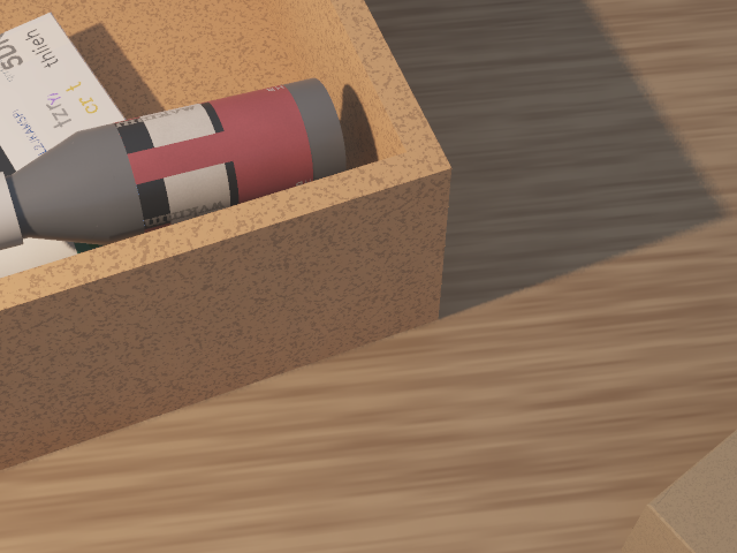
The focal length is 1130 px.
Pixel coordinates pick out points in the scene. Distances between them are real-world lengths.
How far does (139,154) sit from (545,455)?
8.59 inches

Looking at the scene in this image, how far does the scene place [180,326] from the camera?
1.502ft

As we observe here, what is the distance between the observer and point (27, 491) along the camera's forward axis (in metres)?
0.496

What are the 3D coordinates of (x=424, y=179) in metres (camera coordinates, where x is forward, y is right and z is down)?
(0.435, 0.022, -0.037)

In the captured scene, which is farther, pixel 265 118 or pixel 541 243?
pixel 541 243

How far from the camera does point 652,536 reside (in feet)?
1.453

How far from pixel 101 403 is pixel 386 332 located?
5.22 inches

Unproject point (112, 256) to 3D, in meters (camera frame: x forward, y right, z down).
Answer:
(0.416, -0.094, -0.007)

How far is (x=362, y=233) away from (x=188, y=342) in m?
0.087

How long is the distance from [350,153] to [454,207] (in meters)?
0.064

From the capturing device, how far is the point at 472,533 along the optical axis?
484 mm

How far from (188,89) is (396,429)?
0.739 ft

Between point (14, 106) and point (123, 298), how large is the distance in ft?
0.624

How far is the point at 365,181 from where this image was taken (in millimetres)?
433

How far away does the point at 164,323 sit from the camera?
1.481 ft

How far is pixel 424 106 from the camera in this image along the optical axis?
1.989 ft

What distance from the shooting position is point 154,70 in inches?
24.28

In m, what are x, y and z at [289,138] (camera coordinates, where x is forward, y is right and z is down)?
(0.466, -0.032, -0.057)

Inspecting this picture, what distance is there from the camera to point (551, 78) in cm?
61.6
